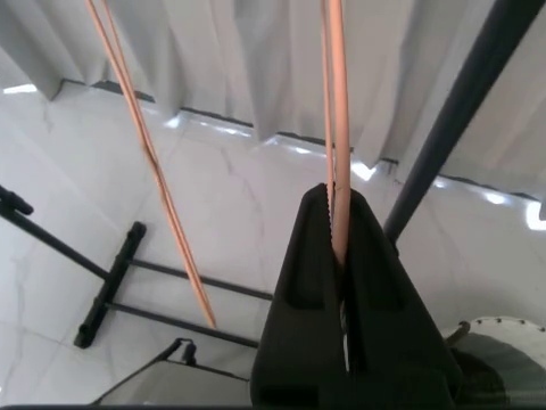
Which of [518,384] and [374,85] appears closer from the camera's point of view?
[518,384]

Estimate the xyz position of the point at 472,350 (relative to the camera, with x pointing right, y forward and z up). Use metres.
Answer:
(0.479, 0.840, -0.349)

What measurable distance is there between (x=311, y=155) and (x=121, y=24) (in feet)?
2.433

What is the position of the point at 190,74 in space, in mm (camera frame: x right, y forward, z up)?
(-295, 1353, 471)

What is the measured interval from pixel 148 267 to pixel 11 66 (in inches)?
37.70

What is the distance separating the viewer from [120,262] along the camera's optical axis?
3.903 ft

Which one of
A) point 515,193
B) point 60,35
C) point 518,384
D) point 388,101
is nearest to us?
point 518,384

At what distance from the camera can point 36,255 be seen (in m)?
1.257

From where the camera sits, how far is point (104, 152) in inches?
56.62

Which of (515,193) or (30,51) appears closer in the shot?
(515,193)

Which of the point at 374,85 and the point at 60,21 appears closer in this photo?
the point at 374,85

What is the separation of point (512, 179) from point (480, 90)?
1178 mm

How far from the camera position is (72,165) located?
1.419 metres

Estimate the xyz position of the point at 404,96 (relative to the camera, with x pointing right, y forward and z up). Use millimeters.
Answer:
(374, 1016, 308)

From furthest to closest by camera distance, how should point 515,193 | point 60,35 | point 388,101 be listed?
1. point 60,35
2. point 515,193
3. point 388,101

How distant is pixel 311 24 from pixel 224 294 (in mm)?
824

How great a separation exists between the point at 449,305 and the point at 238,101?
1.002m

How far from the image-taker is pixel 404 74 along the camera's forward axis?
942 millimetres

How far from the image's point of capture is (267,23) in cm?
102.4

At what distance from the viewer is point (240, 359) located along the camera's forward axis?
1.062 metres

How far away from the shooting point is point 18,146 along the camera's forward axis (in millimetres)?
1474

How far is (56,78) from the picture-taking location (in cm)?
155.4

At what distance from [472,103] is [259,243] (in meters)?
1.039
